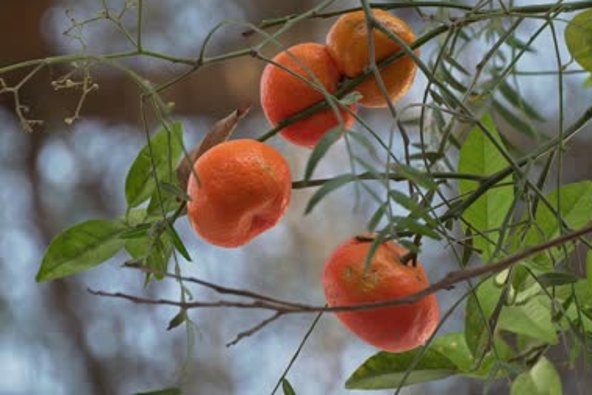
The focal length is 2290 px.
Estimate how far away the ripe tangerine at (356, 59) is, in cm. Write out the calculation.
Edge pixels: (372, 9), (372, 107)
True span ≈ 5.1 cm
Apparent span = 107 − 9 = 98 px
Distance = focal length × true span / apparent span = 2290 × 5.1 / 98 = 119.2 cm
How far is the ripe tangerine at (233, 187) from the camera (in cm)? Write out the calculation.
Edge pixels: (239, 138), (239, 247)
True span ≈ 5.4 cm
Apparent span = 247 − 138 = 109 px
Distance = focal length × true span / apparent span = 2290 × 5.4 / 109 = 113.4 cm
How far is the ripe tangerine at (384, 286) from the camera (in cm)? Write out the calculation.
Edge pixels: (324, 296), (435, 296)
True span ≈ 5.4 cm
Apparent span = 435 − 324 = 111 px
Distance = focal length × true span / apparent span = 2290 × 5.4 / 111 = 111.4 cm
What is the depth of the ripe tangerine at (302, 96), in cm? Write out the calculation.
Edge pixels: (276, 55), (320, 139)
True span ≈ 4.9 cm
Apparent span = √((320 − 276)² + (139 − 55)²) = 95 px
Distance = focal length × true span / apparent span = 2290 × 4.9 / 95 = 118.1 cm
